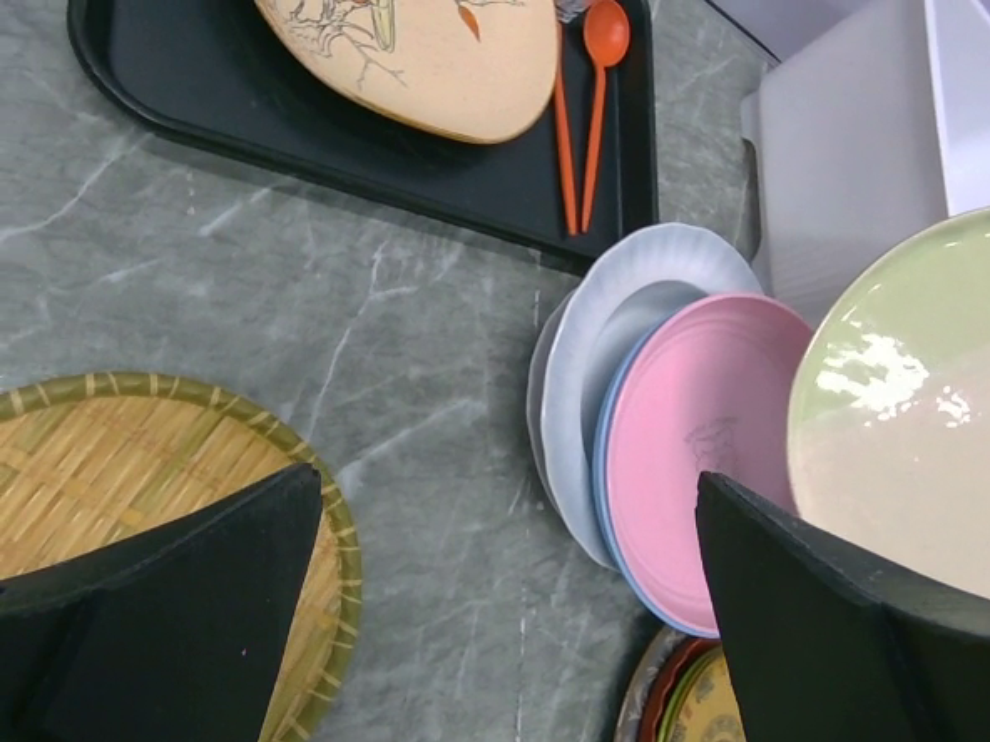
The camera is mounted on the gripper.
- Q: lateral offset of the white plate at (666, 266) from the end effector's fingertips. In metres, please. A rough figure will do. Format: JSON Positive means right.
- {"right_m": 0.08}
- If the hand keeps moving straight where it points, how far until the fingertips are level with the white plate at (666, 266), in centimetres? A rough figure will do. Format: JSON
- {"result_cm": 22}
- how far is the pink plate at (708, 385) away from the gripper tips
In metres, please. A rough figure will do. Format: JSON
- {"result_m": 0.27}
